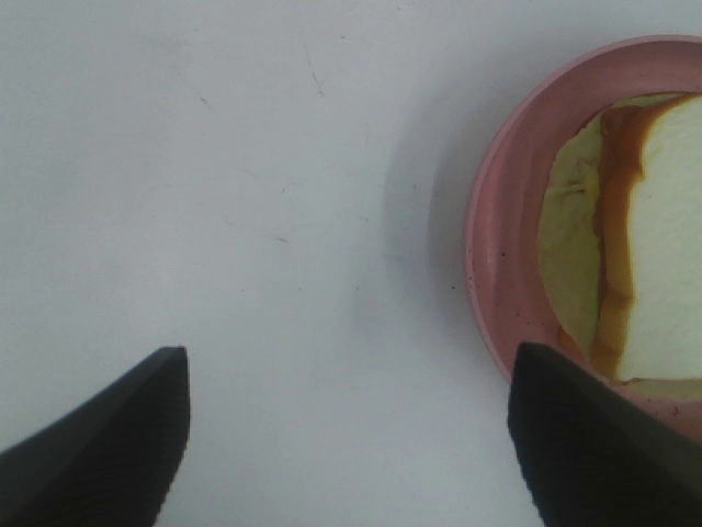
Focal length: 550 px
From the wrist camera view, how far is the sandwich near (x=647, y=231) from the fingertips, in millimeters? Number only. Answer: 184
